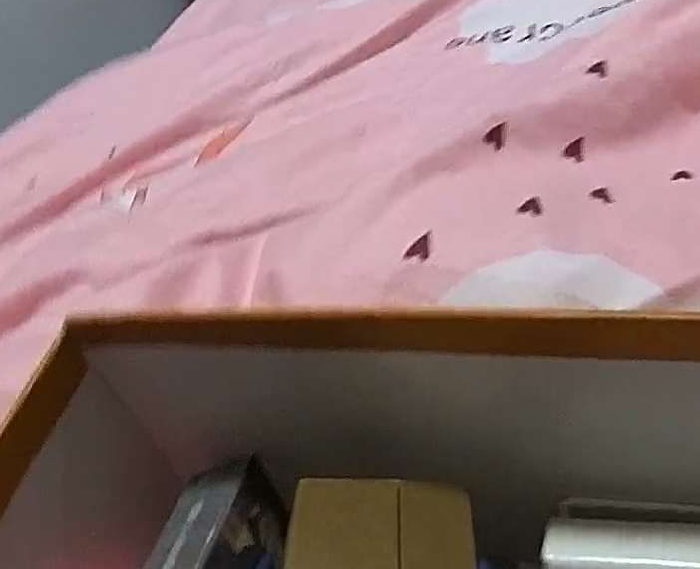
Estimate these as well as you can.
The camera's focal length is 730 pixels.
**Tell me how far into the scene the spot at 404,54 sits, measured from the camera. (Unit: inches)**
21.3 in

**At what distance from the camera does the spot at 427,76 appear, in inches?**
19.5 in

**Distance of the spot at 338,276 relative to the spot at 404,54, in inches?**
11.9 in

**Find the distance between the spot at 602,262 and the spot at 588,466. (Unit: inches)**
4.4 in

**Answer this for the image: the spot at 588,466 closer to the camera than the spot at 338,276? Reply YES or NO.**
YES

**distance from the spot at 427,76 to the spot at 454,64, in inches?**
0.9 in

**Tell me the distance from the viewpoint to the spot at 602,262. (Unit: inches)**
10.5 in

